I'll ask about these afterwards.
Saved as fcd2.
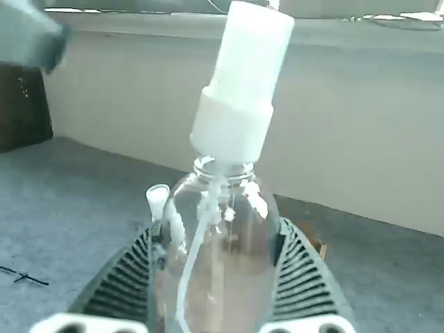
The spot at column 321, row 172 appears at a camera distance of 48.9 cm.
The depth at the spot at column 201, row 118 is 9.5 cm.
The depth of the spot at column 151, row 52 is 54.8 cm.
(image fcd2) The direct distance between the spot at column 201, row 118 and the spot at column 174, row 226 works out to 3.8 cm.
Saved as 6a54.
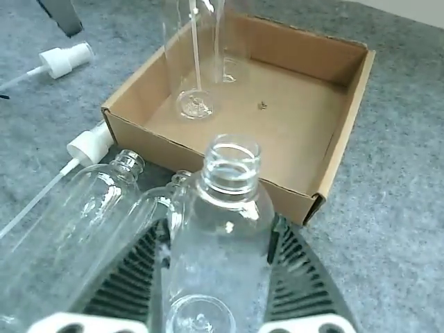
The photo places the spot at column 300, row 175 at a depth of 23.0 cm.
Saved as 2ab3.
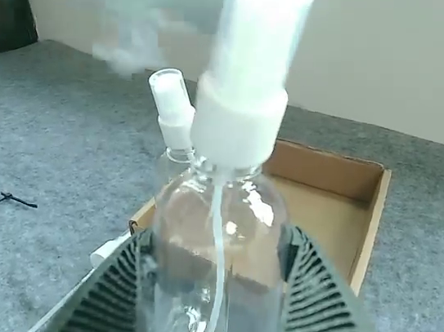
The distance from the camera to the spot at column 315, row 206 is 32.9 cm.
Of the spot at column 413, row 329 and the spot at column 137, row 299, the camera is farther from the spot at column 413, row 329.
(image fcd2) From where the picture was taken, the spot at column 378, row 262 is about 39.0 cm away.
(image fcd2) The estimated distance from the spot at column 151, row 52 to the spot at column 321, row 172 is 35.4 cm.
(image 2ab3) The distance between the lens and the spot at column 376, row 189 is 31.8 cm.
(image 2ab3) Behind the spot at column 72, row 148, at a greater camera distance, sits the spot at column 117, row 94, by 11.2 cm.
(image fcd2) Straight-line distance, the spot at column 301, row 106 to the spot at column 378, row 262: 23.6 cm.
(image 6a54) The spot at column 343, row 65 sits 27.1 cm from the camera.
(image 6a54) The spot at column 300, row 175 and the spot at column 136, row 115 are 13.1 cm apart.
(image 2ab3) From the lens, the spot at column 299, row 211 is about 32.4 cm away.
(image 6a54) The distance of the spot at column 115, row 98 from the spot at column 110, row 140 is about 3.4 cm.
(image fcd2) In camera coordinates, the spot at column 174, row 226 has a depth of 10.6 cm.
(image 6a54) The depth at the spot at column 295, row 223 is 20.5 cm.
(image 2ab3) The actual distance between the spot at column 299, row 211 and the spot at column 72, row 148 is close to 25.4 cm.
